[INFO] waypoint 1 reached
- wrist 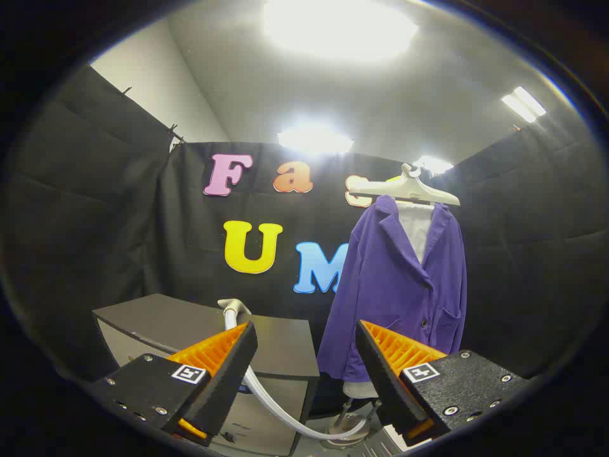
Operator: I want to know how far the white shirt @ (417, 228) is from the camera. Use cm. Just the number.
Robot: 54.1
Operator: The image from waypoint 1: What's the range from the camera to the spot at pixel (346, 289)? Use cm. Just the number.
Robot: 51.2
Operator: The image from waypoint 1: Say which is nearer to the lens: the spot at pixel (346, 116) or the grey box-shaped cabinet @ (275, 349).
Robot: grey box-shaped cabinet @ (275, 349)
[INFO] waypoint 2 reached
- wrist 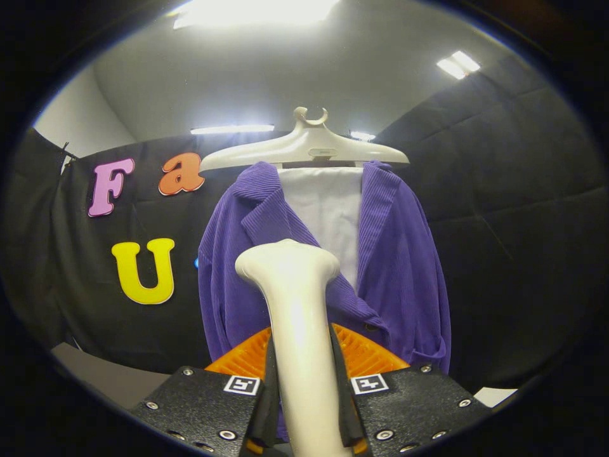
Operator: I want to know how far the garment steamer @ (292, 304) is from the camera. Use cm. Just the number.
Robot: 12.5
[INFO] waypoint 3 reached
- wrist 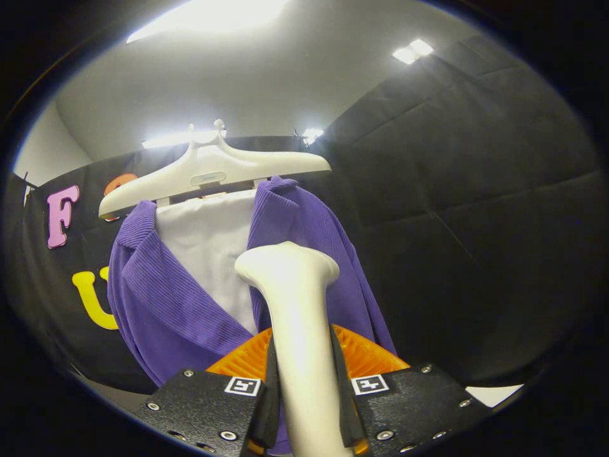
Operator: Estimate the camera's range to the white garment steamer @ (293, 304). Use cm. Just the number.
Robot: 12.3
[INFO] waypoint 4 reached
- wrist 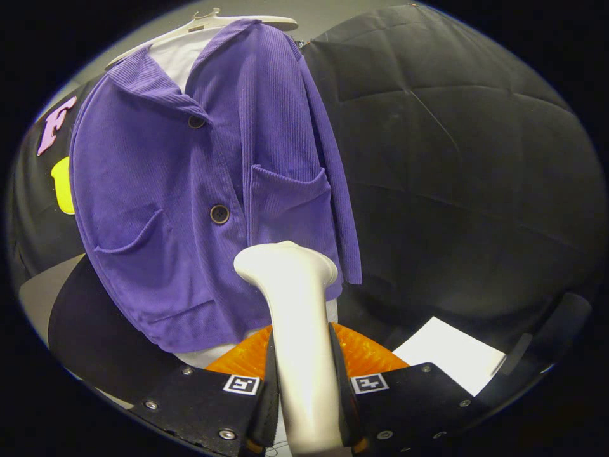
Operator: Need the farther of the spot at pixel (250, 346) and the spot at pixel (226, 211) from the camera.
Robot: spot at pixel (226, 211)
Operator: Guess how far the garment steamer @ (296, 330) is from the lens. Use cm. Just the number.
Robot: 10.9
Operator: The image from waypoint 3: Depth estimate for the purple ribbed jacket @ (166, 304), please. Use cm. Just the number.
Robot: 17.2
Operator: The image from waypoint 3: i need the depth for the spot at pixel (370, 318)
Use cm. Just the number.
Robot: 27.2
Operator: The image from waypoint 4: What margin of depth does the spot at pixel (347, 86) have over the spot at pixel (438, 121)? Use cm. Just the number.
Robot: 21.3
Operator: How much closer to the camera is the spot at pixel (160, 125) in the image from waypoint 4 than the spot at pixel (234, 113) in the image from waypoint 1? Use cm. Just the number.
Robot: 217.5
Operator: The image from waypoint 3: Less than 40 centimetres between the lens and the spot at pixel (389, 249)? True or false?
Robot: False
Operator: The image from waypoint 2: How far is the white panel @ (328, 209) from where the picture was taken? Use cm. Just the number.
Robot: 28.9
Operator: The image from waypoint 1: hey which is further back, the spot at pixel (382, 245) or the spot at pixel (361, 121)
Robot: spot at pixel (361, 121)
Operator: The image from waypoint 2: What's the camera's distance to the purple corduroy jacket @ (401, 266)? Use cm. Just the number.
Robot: 26.7
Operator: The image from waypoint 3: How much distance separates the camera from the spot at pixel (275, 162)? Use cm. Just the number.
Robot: 31.7
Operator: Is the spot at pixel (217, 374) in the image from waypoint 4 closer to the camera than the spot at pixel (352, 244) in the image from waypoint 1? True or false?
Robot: True
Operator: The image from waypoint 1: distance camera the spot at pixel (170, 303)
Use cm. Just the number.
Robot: 49.7
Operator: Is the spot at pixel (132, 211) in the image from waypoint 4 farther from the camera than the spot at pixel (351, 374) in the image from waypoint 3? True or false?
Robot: True
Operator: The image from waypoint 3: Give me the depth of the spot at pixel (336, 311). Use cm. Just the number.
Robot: 24.7
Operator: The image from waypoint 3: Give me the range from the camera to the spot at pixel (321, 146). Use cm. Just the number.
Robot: 107.2
